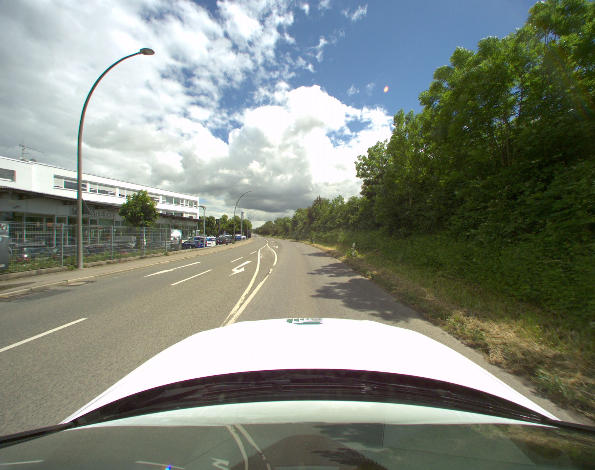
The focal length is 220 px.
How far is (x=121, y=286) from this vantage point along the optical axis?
7090mm

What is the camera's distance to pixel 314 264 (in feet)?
37.5

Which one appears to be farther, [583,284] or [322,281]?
[322,281]

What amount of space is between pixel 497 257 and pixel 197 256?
1792 centimetres

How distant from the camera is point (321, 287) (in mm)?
6580

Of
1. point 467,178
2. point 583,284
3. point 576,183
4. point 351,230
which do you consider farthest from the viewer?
point 351,230

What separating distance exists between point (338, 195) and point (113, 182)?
125 feet

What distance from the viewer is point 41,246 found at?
29.6 feet

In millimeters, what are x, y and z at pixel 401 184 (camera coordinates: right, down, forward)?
(4826, -2362, 10755)

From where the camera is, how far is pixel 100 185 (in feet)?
118

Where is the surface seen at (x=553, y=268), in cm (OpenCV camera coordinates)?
(442, 60, 391)

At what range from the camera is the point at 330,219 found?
36.2 metres

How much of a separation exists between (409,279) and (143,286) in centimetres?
836

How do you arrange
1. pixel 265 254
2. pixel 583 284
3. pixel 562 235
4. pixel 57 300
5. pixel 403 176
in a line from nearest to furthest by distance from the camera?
pixel 583 284 → pixel 562 235 → pixel 57 300 → pixel 403 176 → pixel 265 254

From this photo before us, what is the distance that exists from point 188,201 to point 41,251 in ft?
154

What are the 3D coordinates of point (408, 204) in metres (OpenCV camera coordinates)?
(4.90, -1.33, 10.22)

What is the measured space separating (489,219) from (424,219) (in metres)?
2.92

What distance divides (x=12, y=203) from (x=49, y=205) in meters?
2.84

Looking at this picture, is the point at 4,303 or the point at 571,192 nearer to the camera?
the point at 571,192

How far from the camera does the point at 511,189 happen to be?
5712 millimetres

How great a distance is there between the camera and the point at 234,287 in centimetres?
650

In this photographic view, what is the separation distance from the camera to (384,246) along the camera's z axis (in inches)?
445

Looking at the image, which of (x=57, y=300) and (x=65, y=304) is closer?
(x=65, y=304)
